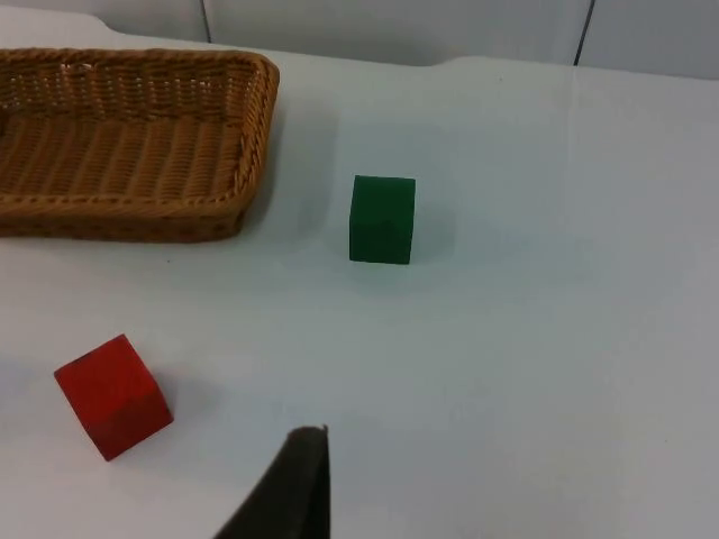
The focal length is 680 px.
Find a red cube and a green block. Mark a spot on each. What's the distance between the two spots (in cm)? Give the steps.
Red cube: at (114, 393), depth ~ 41.9 cm
Green block: at (383, 201), depth ~ 52.1 cm
Gap across the image ~ 21.3 cm
Depth gap = 52.1 - 41.9 = 10.2 cm
Distance = sqrt(gap across the image**2 + depth gap**2) = sqrt(21.3**2 + 10.2**2) = 23.6 cm
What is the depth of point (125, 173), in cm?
59.8
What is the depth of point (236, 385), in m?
0.478
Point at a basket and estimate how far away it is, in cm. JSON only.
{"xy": [128, 145], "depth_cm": 62.0}
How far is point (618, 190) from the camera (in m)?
0.595
